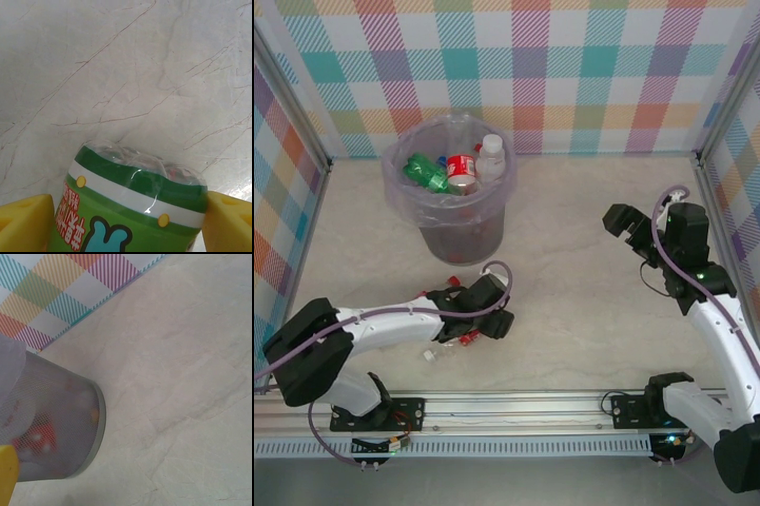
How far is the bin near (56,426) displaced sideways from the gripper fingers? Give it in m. left: 0.126 metres
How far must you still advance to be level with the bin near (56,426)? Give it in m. approx. 0.235 metres
